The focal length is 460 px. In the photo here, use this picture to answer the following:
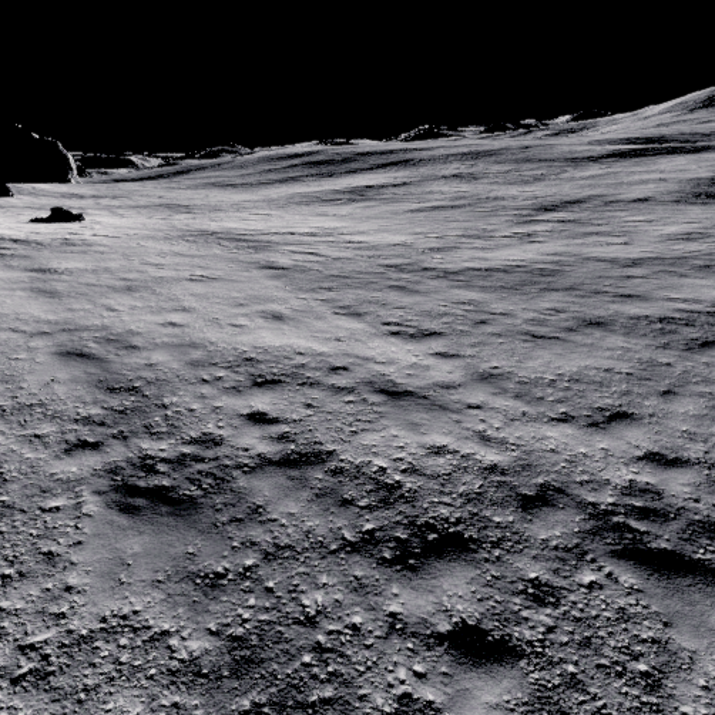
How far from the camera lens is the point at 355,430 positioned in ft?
22.7

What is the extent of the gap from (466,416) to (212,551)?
4.20 meters

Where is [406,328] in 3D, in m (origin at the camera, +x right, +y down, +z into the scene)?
(1.17, -0.72, 10.64)

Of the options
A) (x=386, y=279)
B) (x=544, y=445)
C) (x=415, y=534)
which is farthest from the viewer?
(x=386, y=279)

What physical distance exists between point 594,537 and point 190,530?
4568mm

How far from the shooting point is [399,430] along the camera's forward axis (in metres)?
6.96

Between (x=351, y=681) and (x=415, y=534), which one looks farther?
(x=415, y=534)

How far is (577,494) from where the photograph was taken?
5880mm

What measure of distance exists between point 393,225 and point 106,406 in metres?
19.8

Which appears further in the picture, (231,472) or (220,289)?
(220,289)

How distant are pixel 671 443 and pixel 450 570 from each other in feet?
14.1

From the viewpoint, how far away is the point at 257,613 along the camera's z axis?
4458 mm

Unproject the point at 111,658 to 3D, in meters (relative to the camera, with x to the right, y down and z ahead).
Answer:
(-2.05, 2.50, 4.06)

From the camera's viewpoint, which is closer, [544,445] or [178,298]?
[544,445]

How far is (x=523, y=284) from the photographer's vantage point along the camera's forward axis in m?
13.6

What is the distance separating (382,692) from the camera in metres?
3.93

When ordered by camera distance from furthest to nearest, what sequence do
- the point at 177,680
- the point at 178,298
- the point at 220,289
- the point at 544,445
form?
the point at 220,289 > the point at 178,298 > the point at 544,445 > the point at 177,680

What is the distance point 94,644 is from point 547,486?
5.12 metres

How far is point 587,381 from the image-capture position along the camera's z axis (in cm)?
839

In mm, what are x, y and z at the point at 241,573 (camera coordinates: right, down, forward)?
(-1161, 2154, 4798)

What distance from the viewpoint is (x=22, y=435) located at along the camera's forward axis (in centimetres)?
639

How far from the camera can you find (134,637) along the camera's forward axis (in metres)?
4.22

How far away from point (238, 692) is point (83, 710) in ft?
3.75
